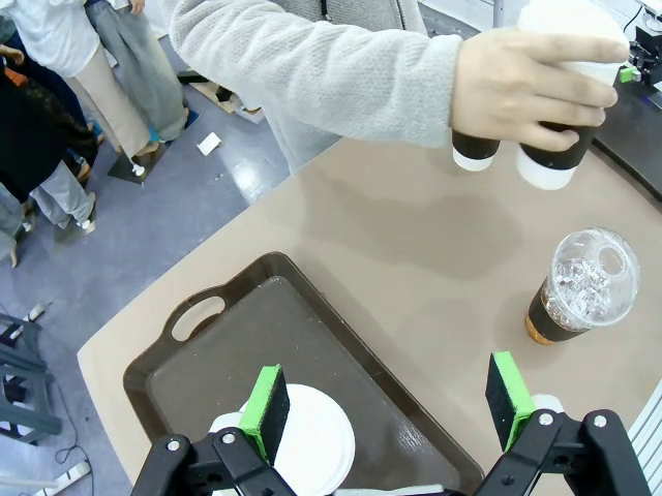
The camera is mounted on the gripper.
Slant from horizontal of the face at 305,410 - 13°
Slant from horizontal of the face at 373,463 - 1°
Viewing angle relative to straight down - 28°
